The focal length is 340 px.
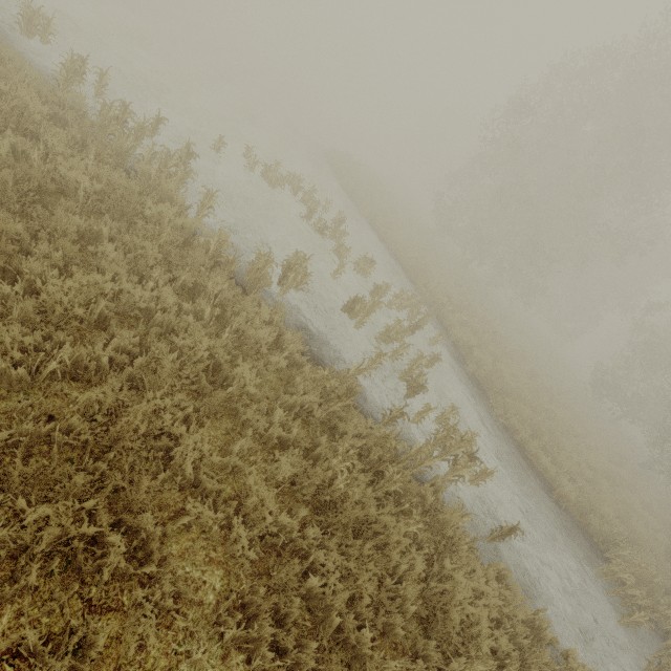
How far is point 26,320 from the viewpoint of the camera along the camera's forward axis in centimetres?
346

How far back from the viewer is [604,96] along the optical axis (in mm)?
20719

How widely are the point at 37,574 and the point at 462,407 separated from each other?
1005cm

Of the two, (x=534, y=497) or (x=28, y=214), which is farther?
(x=534, y=497)

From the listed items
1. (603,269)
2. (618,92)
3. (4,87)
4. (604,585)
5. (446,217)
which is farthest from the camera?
(603,269)

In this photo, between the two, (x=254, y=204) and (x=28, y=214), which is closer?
(x=28, y=214)

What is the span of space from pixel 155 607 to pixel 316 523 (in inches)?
71.9

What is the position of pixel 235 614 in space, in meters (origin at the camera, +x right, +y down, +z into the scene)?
(-0.90, 2.52, 3.03)

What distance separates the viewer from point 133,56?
1258 centimetres

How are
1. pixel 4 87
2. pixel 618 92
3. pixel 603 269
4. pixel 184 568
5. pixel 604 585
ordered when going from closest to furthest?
pixel 184 568 < pixel 4 87 < pixel 604 585 < pixel 618 92 < pixel 603 269

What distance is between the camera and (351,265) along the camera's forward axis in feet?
41.6

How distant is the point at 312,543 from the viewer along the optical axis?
4.04 metres

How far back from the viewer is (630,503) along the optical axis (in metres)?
14.3

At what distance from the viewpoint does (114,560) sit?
2574 millimetres

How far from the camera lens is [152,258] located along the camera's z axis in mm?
4875

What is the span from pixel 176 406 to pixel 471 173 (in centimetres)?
3113

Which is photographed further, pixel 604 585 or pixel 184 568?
pixel 604 585

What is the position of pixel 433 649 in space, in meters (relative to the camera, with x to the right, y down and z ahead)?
(1.15, 3.70, 3.95)

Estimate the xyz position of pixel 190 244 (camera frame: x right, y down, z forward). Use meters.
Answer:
(-2.76, -1.73, 6.39)

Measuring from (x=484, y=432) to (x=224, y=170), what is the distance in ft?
38.1

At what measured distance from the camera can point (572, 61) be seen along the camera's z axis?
74.4 ft

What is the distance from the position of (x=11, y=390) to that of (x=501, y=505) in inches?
363

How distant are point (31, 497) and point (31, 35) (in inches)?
421
